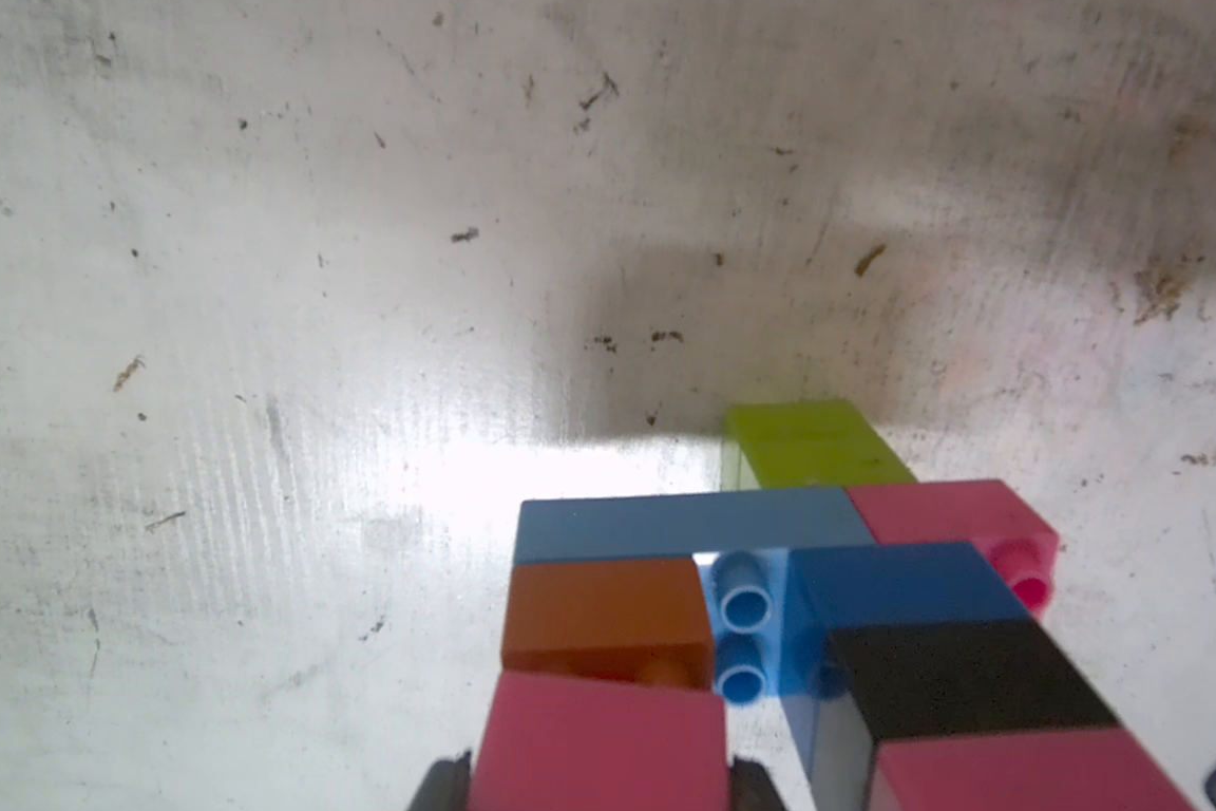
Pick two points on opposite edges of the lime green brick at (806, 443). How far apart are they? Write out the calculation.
True span ≈ 3.6 cm
Endpoints: (723, 446), (883, 442)
Span in the image = √((883 - 723)² + (446 - 442)²) = 160 px
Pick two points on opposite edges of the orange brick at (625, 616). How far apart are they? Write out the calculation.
True span ≈ 3.2 cm
Endpoints: (508, 605), (709, 624)
Span in the image = √((709 - 508)² + (624 - 605)²) = 202 px
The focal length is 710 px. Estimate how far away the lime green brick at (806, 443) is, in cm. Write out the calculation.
Depth = focal length × true span / span in the image = 710 × 3.6 / 160 = 16.0 cm
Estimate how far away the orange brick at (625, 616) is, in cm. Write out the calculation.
Depth = focal length × true span / span in the image = 710 × 3.2 / 202 = 11.2 cm
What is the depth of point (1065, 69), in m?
0.148
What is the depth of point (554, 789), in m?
0.086
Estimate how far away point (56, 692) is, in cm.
19.9
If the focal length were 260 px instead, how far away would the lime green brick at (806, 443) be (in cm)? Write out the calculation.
Depth = focal length × true span / span in the image = 260 × 3.6 / 160 = 5.8 cm
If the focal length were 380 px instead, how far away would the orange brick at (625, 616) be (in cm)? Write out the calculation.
Depth = focal length × true span / span in the image = 380 × 3.2 / 202 = 6.0 cm
